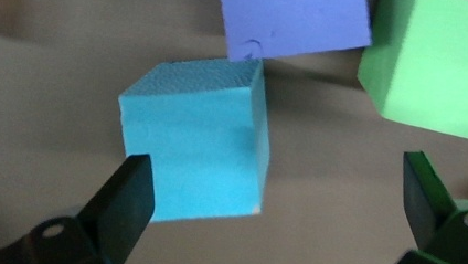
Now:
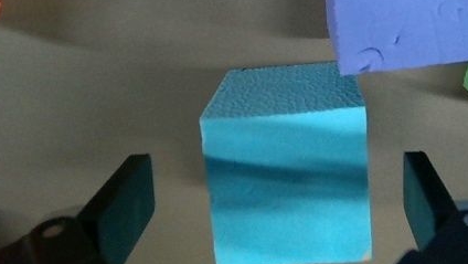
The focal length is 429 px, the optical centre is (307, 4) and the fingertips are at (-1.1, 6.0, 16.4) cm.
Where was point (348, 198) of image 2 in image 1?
[239, 161]
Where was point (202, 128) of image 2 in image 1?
[121, 104]
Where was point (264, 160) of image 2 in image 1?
[171, 130]
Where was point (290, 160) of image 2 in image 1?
[192, 130]
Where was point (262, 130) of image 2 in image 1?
[168, 106]
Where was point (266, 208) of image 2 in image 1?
[173, 170]
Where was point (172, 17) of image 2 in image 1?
[112, 18]
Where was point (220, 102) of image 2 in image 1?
[140, 85]
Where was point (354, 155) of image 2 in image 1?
[243, 125]
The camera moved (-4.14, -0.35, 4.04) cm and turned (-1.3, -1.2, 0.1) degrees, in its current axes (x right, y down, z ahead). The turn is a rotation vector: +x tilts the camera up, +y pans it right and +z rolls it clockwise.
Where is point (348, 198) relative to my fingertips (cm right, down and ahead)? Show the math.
Match in image 1: (239, 161)
Lens distortion: small
Without the rotation = (239, 161) rotated by (1.3, 1.2, -0.1) degrees = (249, 150)
Shift in x = 249 - 348 = -99 px
Pixels from centre = 249 - 307 = -58 px
Depth = (focal length × move right - pixels from centre × move ahead) / shift = (429 × (-4.14) - (-58) × 4.04) / (-99) = (-1776.06 - (-234.32)) / (-99) = -1541.74 / (-99) = 15.6 cm
Right of the camera = (x - centre x) × depth / focal length = (348 - 307) × 15.6 / 429 = 1.5 cm
Down from the camera = (y - centre y) × depth / focal length = (198 - 4) × 15.6 / 429 = 7.1 cm
From the fingertips = (right, down, depth) - fingertips = (1.5, 7.1, 15.6) - (-1.1, 6.0, 16.4) = (2.6, 1.1, -0.8) cm
If I closed now, would that point be between the fingertips? maybe
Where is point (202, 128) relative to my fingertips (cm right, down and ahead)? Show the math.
Match in image 1: (121, 104)
Lens distortion: small
Without the rotation = (121, 104) rotated by (1.3, 1.2, -0.1) degrees = (133, 93)
Shift in x = 133 - 202 = -69 px
Pixels from centre = 133 - 307 = -174 px
Depth = (focal length × move right - pixels from centre × move ahead) / shift = (429 × (-4.14) - (-174) × 4.04) / (-69) = (-1776.06 - (-702.96)) / (-69) = -1073.1 / (-69) = 15.6 cm
Right of the camera = (x - centre x) × depth / focal length = (202 - 307) × 15.6 / 429 = -3.8 cm
Down from the camera = (y - centre y) × depth / focal length = (128 - 4) × 15.6 / 429 = 4.5 cm
From the fingertips = (right, down, depth) - fingertips = (-3.8, 4.5, 15.6) - (-1.1, 6.0, 16.4) = (-2.7, -1.5, -0.8) cm
If I closed now, would that point be between the fingertips? maybe
